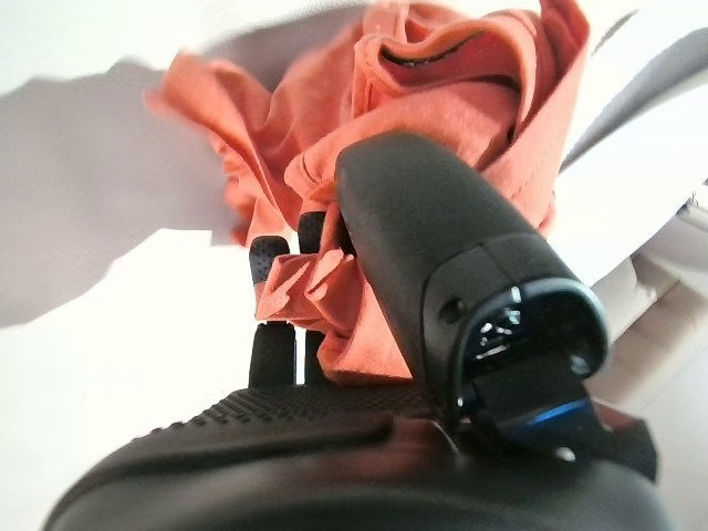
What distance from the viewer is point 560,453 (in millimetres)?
47

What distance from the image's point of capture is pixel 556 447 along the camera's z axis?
47mm

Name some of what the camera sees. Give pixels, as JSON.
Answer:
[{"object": "cloth", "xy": [333, 278]}]
